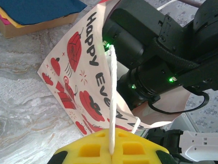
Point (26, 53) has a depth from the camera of 0.348 m.
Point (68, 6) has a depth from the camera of 0.388 m.
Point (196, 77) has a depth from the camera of 0.129 m.
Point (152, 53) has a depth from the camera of 0.152 m.
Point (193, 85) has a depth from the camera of 0.142 m.
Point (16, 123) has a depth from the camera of 0.298 m.
